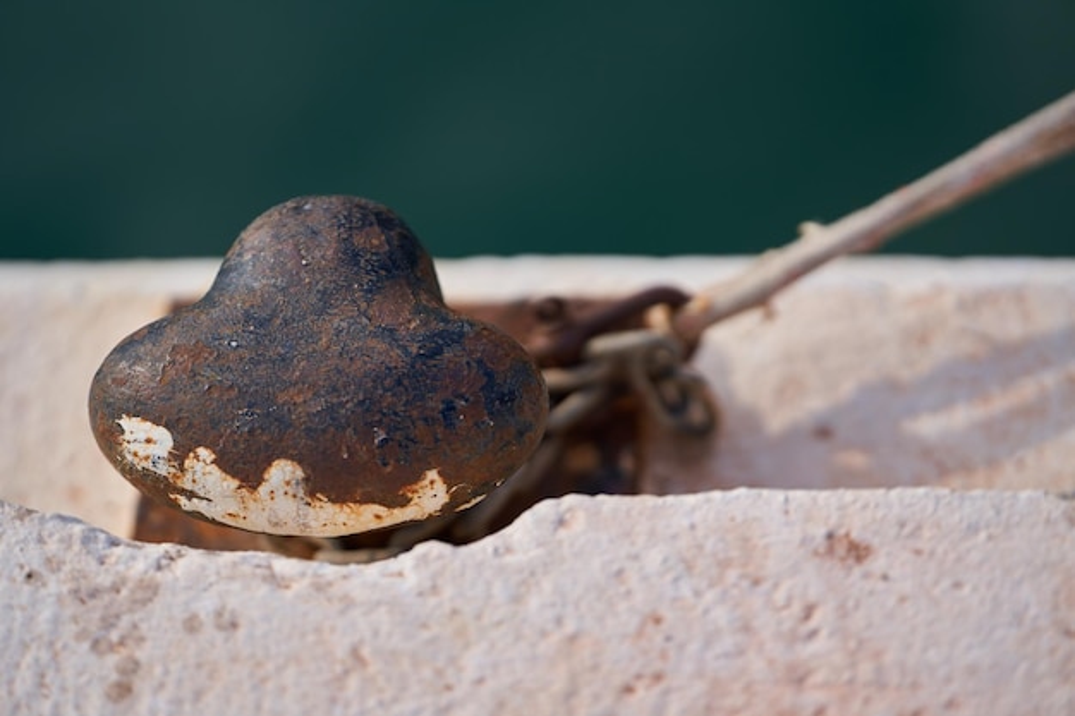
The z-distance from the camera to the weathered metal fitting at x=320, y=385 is 1042 mm.
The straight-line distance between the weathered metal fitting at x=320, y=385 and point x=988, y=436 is 581 mm.
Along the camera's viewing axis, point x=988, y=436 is 1455 mm out.
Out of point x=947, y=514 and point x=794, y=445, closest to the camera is point x=947, y=514.
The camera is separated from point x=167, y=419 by 1051 mm.
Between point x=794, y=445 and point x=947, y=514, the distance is 434 mm.
